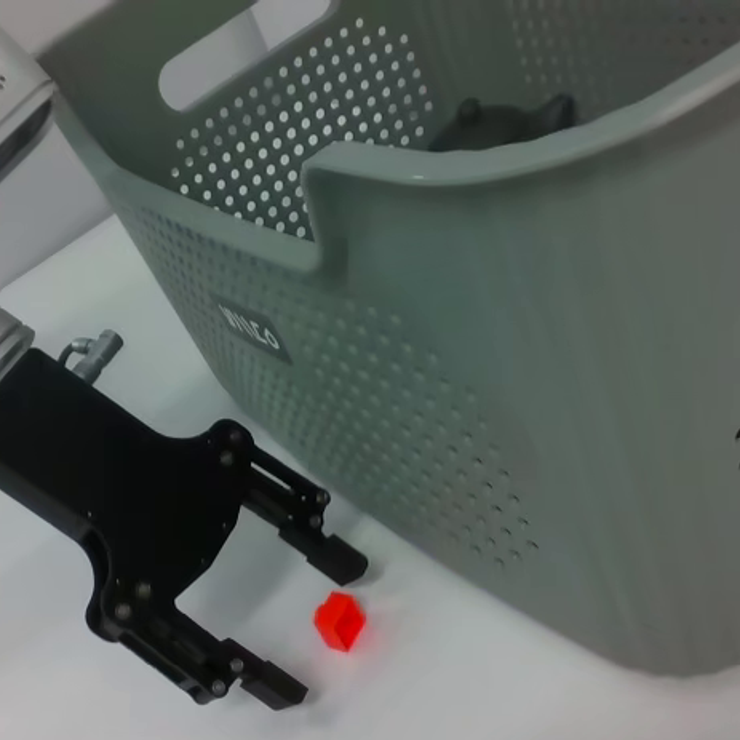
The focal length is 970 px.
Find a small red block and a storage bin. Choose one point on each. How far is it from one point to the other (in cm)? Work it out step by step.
Small red block: at (341, 619), depth ≈ 35.8 cm
Storage bin: at (504, 342), depth ≈ 22.1 cm
Difference in the image plane ≈ 9.9 cm
Depth difference = 35.8 − 22.1 = 13.7 cm
Total distance = √(difference in the image plane² + depth difference²) = √(9.9² + 13.7²) = 16.9 cm
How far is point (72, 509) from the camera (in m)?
0.31
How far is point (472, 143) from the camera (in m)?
0.50
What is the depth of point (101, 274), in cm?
71.2
